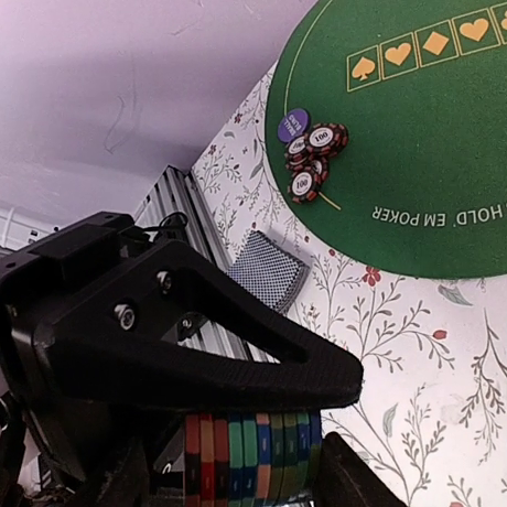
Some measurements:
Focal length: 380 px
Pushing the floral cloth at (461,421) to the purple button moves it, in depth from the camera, farther
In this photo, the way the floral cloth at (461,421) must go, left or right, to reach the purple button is left.
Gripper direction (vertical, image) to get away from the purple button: down.
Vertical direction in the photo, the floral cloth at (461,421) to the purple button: up.
